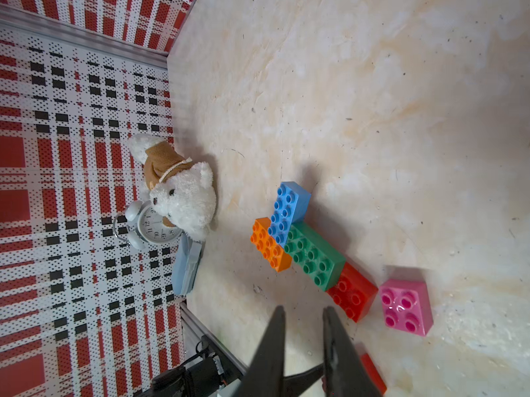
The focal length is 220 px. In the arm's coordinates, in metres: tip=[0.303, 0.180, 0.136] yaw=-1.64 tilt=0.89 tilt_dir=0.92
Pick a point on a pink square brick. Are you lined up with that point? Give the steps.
Pink square brick: at (403, 295)
Spot straight below the gripper: (413, 258)
Error right in the picture ≈ 0.001 m
Error up in the picture ≈ -0.022 m
Picture right, in the arm's axes = (cos(yaw), sin(yaw)) = (cos(-1.64), sin(-1.64)) = (-0.069, -0.998)
Picture up, in the arm's axes = (-sin(yaw), cos(yaw)) = (0.998, -0.069)
Move = error right * picture right + error up * picture up = 0.001 * (-0.069, -0.998) + (-0.022) * (0.998, -0.069) = (-0.022, 0.001) m
New position = tip + move = (0.303, 0.180) + (-0.022, 0.001) = (0.281, 0.181) m
Length of the move = sqrt((-0.022)^2 + 0.001^2) = 0.022 m
Lined up (within 0.02 m)? 0.022 >= 0.02, so no
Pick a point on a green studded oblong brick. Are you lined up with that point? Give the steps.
Green studded oblong brick: at (320, 259)
Spot straight below the gripper: (413, 258)
Error right in the picture ≈ -0.072 m
Error up in the picture ≈ -0.009 m
Picture right, in the arm's axes = (cos(yaw), sin(yaw)) = (cos(-1.64), sin(-1.64)) = (-0.069, -0.998)
Picture up, in the arm's axes = (-sin(yaw), cos(yaw)) = (0.998, -0.069)
Move = error right * picture right + error up * picture up = -0.072 * (-0.069, -0.998) + (-0.009) * (0.998, -0.069) = (-0.004, 0.072) m
New position = tip + move = (0.303, 0.180) + (-0.004, 0.072) = (0.299, 0.252) m
Length of the move = sqrt((-0.004)^2 + 0.072^2) = 0.072 m
Lined up (within 0.02 m)? 0.072 >= 0.02, so no
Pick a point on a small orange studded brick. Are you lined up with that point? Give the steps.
Small orange studded brick: at (271, 250)
Spot straight below the gripper: (413, 258)
Error right in the picture ≈ -0.150 m
Error up in the picture ≈ -0.014 m (measured parallel to the ground, though from here the point appears above the landing spot)
Picture right, in the arm's axes = (cos(yaw), sin(yaw)) = (cos(-1.64), sin(-1.64)) = (-0.069, -0.998)
Picture up, in the arm's axes = (-sin(yaw), cos(yaw)) = (0.998, -0.069)
Move = error right * picture right + error up * picture up = -0.150 * (-0.069, -0.998) + (-0.014) * (0.998, -0.069) = (-0.004, 0.151) m
New position = tip + move = (0.303, 0.180) + (-0.004, 0.151) = (0.299, 0.331) m
Length of the move = sqrt((-0.004)^2 + 0.151^2) = 0.151 m
Lined up (within 0.02 m)? 0.151 >= 0.02, so no
